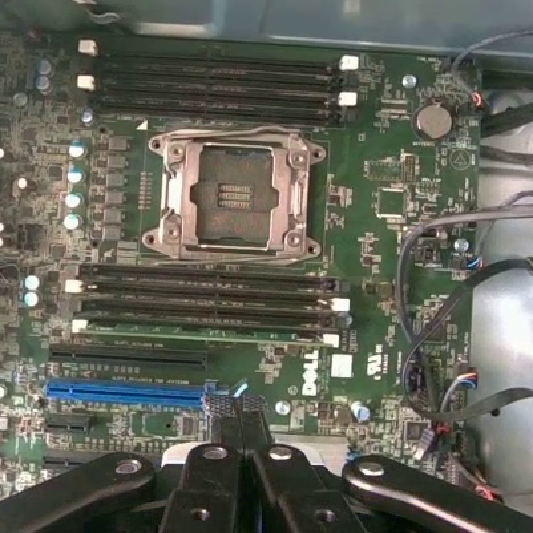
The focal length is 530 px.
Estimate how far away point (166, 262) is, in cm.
30.7
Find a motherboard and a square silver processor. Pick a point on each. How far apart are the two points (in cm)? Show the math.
Motherboard: pixel (186, 213), depth ≈ 30.1 cm
Square silver processor: pixel (235, 184), depth ≈ 30.7 cm
Gap in the image plane ≈ 3.3 cm
Depth gap = 30.7 − 30.1 = 0.6 cm
Total distance = √(gap in the image plane² + depth gap²) = √(3.3² + 0.6²) = 3.4 cm
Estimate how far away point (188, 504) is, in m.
0.081
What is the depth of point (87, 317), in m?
0.299
